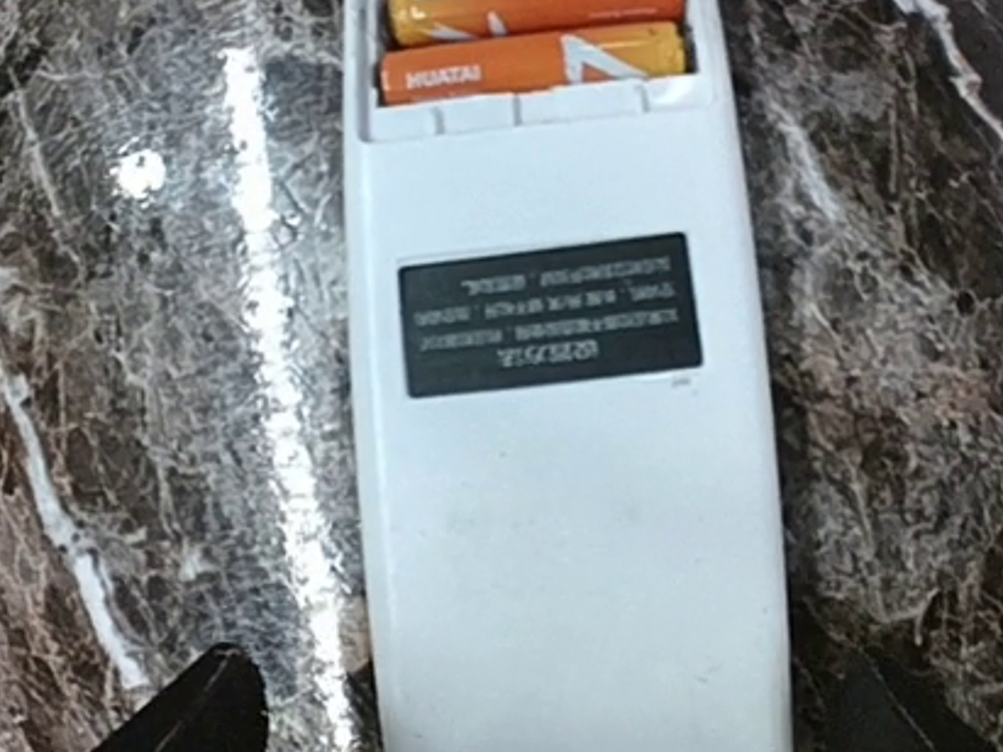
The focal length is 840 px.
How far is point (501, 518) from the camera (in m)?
0.099
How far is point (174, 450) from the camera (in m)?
0.123
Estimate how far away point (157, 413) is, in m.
0.124
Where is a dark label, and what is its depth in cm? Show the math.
Pixel: (572, 313)
Edge pixels: (404, 336), (695, 300)
Size in pixels = sqrt((695 - 404)^2 + (336 - 300)^2) = 293 px
Actual size ≈ 3.7 cm
Depth = focal length * actual size / size in pixels = 840 * 3.7 / 293 = 10.6 cm
